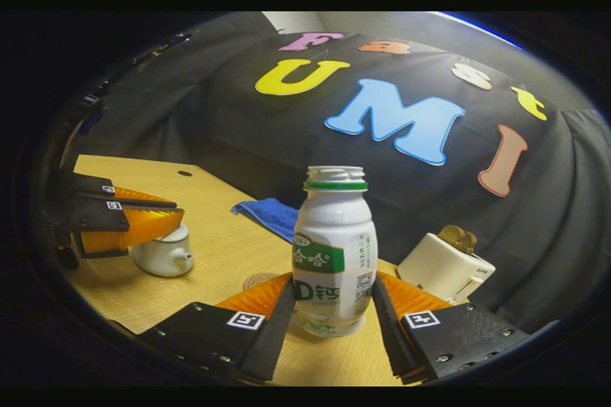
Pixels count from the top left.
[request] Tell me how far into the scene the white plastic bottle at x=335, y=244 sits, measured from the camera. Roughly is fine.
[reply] approximately 11 centimetres
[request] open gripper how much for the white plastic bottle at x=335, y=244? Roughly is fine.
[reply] approximately 5 centimetres
